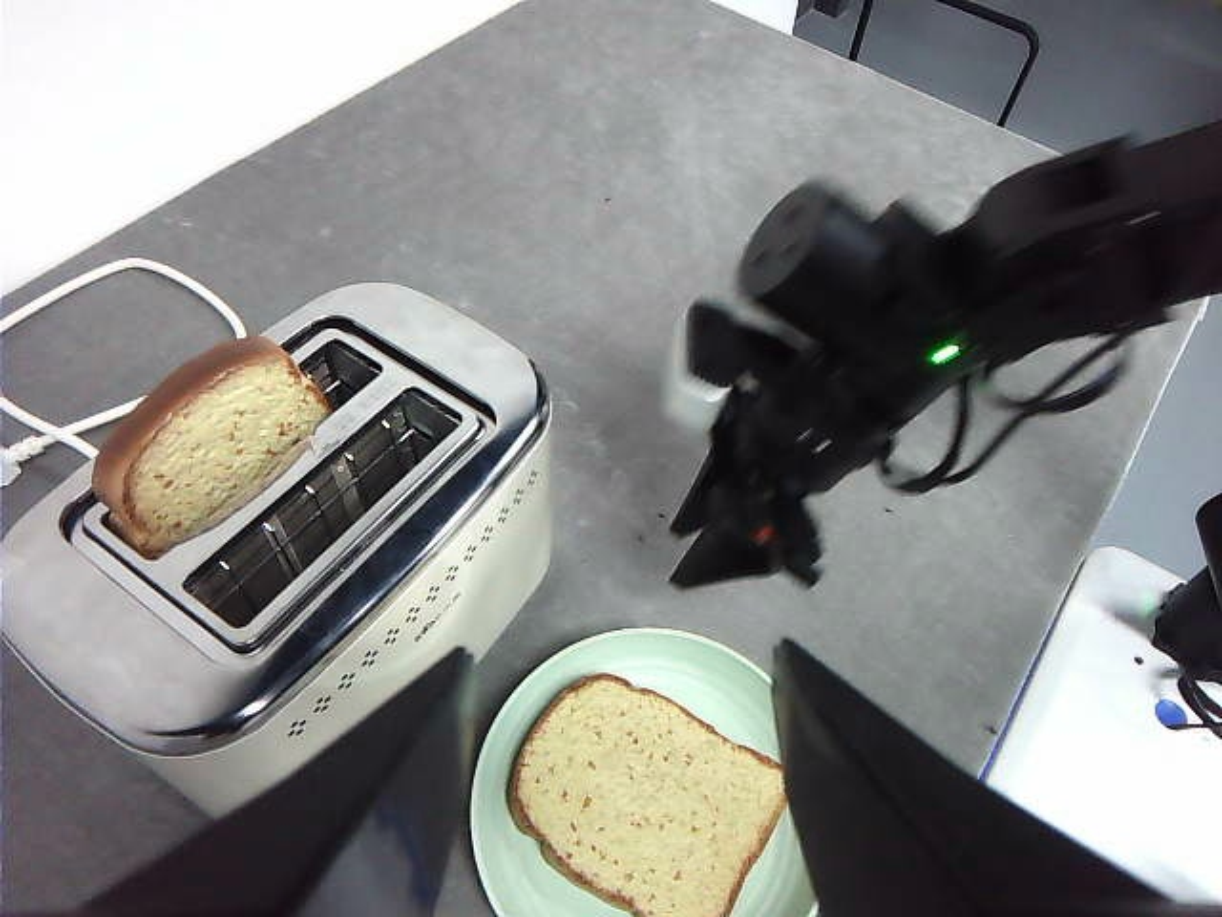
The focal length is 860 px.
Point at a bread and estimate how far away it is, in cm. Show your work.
Location: (642, 803)
Edge pixels: (525, 740), (752, 861)
Apparent size = sqrt((752 - 525)^2 + (861 - 740)^2) = 257 px
True size: about 14.0 cm
Distance = focal length * true size / apparent size = 860 * 14.0 / 257 = 46.8 cm
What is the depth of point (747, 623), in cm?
57.9
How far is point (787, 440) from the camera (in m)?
0.41
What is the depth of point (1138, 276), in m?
0.32
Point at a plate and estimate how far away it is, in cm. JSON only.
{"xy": [694, 669], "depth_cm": 55.4}
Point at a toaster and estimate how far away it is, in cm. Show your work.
Location: (226, 654)
Edge pixels: (77, 711), (535, 373)
Apparent size = sqrt((535 - 77)^2 + (711 - 373)^2) = 569 px
True size: about 24.4 cm
Distance = focal length * true size / apparent size = 860 * 24.4 / 569 = 36.9 cm
